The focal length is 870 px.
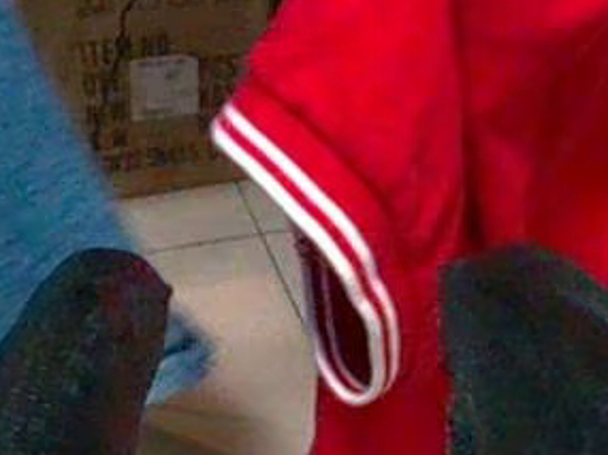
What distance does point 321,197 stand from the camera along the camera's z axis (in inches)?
8.41

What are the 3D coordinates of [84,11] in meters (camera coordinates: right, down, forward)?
(-0.266, -0.261, 1.015)

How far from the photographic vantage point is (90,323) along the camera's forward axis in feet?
0.262

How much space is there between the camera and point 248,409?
0.942 metres

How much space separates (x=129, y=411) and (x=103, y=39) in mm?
1021

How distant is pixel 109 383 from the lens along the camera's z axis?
7.6cm

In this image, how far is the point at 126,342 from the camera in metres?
0.085

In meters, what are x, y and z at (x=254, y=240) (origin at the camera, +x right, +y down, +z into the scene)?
(-0.066, 0.017, 1.136)

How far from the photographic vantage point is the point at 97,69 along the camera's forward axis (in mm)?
1067

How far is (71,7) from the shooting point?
1006 millimetres

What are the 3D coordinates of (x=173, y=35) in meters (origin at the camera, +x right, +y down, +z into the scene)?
(-0.166, -0.243, 1.073)

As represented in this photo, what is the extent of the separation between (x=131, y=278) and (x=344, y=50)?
0.422 feet

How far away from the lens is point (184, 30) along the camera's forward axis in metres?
1.074

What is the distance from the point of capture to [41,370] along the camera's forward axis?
0.072 metres
